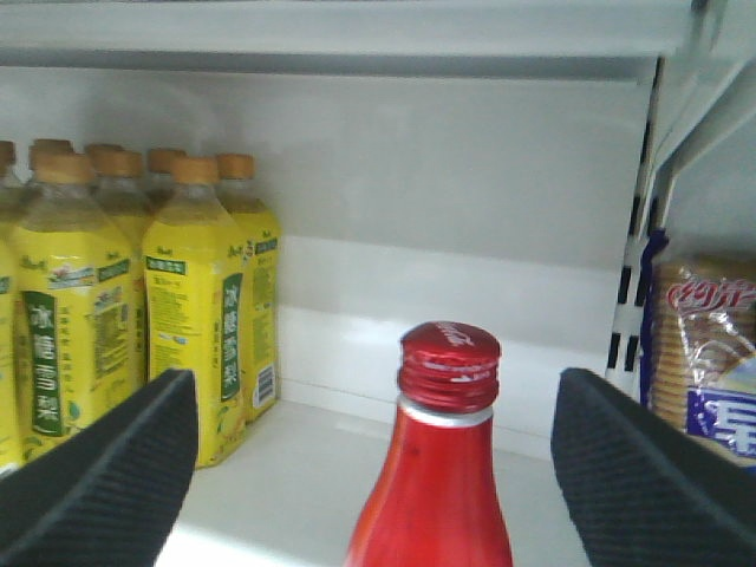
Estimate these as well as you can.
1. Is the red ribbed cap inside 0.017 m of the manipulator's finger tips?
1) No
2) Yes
1
